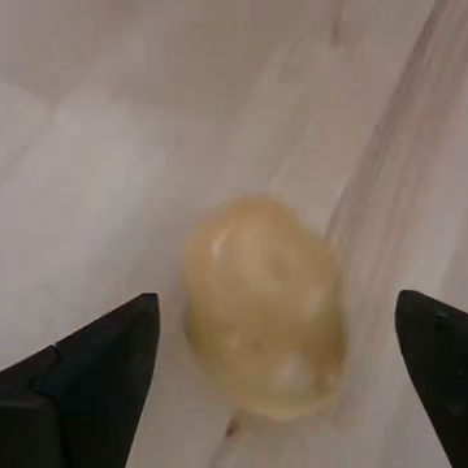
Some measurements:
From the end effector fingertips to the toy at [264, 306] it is 1 cm.
